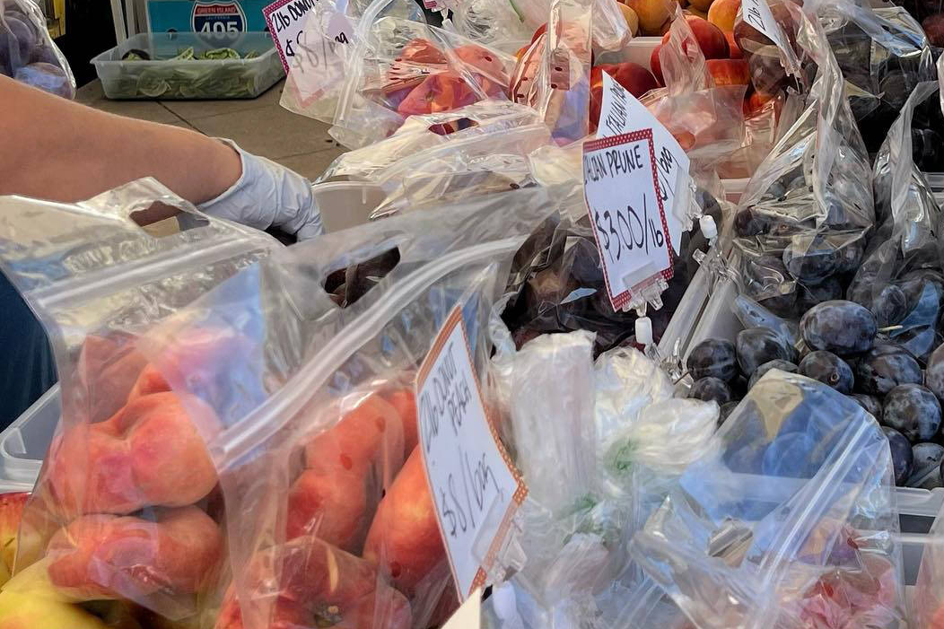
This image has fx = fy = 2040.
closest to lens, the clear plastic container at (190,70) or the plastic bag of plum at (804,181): the plastic bag of plum
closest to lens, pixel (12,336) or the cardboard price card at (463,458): the cardboard price card at (463,458)
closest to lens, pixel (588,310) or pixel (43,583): pixel (43,583)
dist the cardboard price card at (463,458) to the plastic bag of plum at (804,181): 0.56 meters
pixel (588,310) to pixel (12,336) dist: 0.46 meters
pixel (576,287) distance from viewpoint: 1.41 meters
